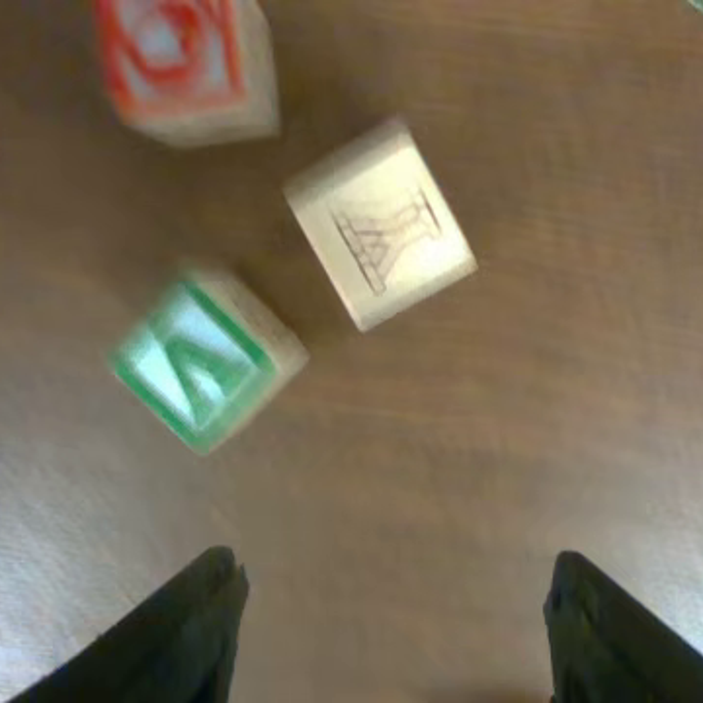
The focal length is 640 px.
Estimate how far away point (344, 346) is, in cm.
17.4
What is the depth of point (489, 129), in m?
0.164
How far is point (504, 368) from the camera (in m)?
0.171
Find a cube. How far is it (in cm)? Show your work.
Pixel: (368, 204)
Opposite edges: (318, 258), (440, 192)
Apparent size = √((440 - 318)² + (258 - 192)²) = 139 px
Physical size ≈ 3.0 cm
Depth = focal length × physical size / apparent size = 640 × 3.0 / 139 = 13.8 cm
